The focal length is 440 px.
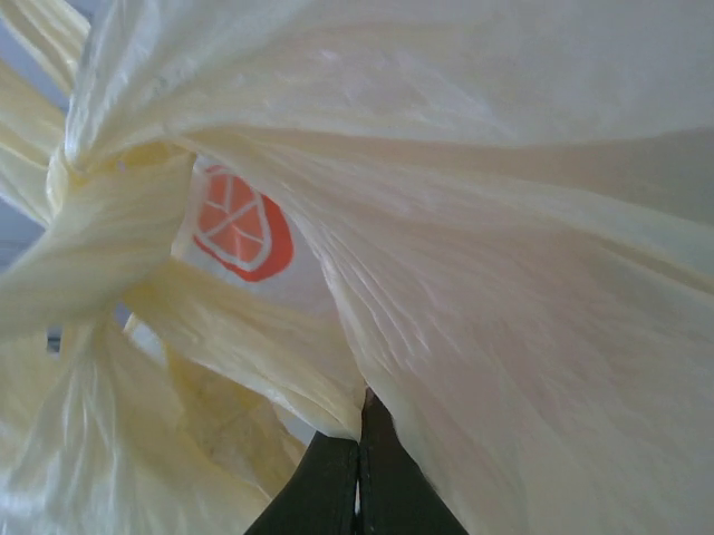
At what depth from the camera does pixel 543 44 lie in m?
0.125

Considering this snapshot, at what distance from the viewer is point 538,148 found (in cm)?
12.9

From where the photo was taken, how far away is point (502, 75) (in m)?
0.128

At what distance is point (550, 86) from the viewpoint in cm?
12.6

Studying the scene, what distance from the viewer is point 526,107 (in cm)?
12.8

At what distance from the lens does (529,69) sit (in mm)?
127

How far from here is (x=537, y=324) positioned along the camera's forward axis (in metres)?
0.137

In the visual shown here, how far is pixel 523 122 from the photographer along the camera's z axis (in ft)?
0.421
